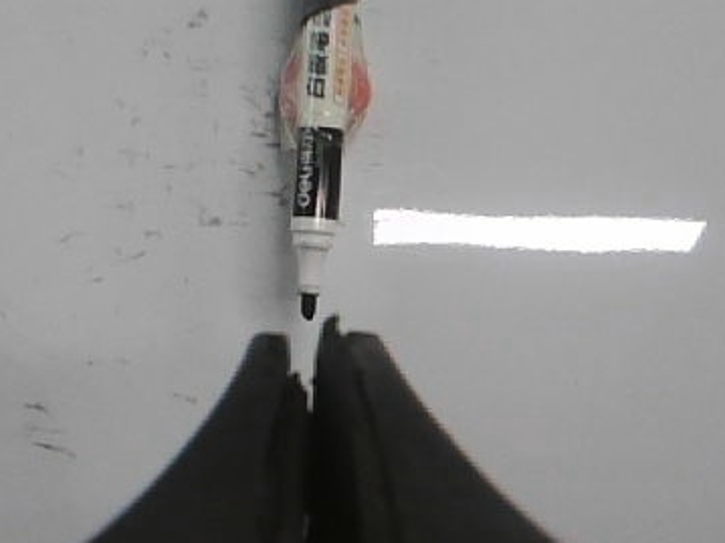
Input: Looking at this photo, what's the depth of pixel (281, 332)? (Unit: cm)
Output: 32.4 cm
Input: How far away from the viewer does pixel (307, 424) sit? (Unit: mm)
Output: 112 mm
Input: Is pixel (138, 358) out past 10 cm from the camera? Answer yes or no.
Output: yes
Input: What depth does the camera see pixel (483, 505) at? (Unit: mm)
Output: 80 mm
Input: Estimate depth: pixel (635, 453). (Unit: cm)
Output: 32.9 cm
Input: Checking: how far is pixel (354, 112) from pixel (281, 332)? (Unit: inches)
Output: 3.0 in
